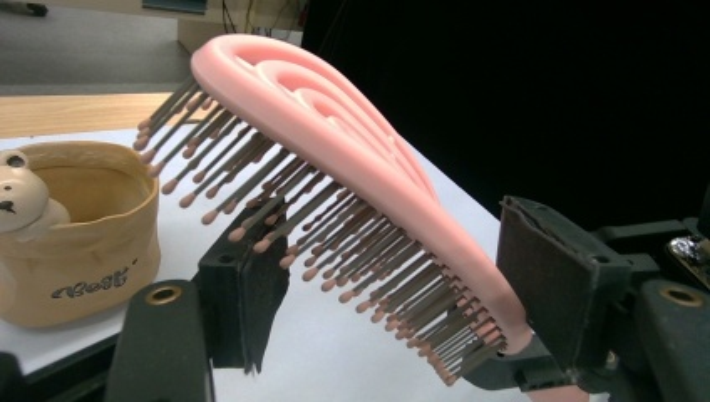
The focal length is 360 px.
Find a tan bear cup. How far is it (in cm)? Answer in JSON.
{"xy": [76, 226], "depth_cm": 16.4}
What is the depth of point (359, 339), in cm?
26.0
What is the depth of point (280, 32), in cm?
156.8
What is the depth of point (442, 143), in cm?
128.4
